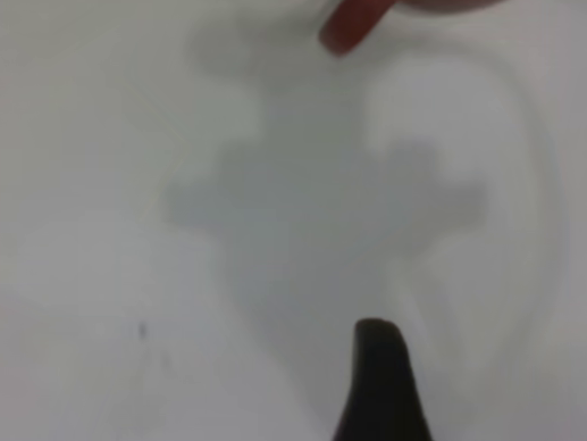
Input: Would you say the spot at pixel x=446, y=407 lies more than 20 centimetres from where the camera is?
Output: yes
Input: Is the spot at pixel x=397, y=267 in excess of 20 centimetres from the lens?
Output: yes
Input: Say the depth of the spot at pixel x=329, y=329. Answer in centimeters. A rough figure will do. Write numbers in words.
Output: thirty-eight centimetres
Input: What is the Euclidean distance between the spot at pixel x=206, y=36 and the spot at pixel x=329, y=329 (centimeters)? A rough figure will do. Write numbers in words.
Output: seventeen centimetres
